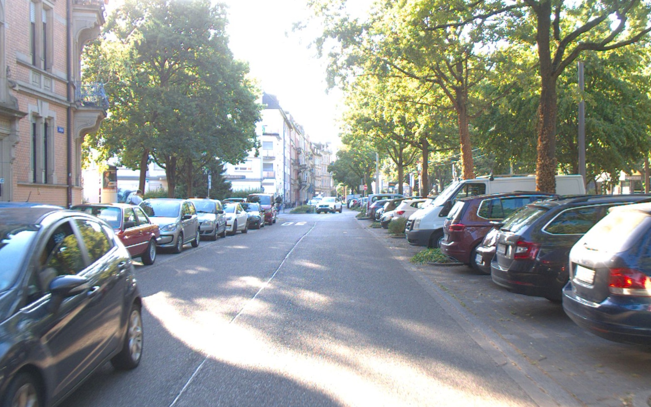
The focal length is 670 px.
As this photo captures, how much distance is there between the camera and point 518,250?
8.52 metres

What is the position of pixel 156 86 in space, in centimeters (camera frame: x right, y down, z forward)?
(-1115, -736, 4439)

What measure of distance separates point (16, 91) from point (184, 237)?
267 inches

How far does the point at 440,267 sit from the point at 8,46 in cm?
1428

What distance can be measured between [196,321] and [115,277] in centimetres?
311

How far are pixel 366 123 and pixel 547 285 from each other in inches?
1061

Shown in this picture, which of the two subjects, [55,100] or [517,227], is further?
[55,100]

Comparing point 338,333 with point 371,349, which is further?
point 338,333

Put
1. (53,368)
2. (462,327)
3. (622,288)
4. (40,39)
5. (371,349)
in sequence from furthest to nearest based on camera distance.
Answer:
(40,39)
(462,327)
(371,349)
(622,288)
(53,368)

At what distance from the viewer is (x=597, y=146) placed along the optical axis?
1191 inches

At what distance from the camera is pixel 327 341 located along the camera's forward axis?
733cm

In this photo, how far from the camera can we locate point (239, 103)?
45.5 m

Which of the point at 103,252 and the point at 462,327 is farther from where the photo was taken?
the point at 462,327

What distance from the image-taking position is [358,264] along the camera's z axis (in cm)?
1576

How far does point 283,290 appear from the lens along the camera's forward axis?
1105cm

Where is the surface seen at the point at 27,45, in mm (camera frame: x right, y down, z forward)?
(-9514, -4804, 21666)

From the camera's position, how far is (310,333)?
25.2 ft

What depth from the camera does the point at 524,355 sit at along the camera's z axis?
21.9 ft

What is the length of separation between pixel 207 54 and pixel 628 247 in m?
33.7

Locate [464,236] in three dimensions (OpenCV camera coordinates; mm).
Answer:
(2801, 631, 13433)

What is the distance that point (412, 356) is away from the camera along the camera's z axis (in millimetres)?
6643

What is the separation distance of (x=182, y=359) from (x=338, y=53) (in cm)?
2010

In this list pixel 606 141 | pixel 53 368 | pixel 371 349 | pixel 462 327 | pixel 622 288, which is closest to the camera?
pixel 53 368
